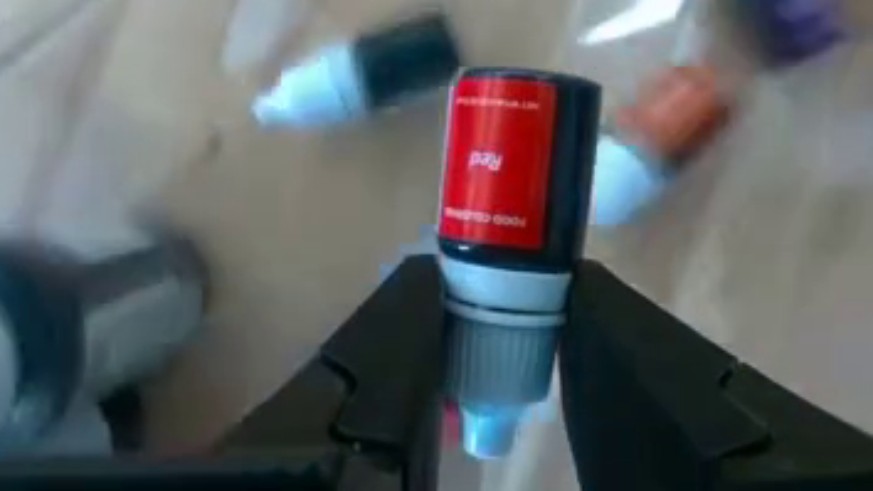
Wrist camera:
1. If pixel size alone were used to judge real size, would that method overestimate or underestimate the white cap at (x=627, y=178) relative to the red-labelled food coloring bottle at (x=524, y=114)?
underestimate
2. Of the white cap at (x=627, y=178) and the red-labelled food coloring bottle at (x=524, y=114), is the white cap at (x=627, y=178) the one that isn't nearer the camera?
yes
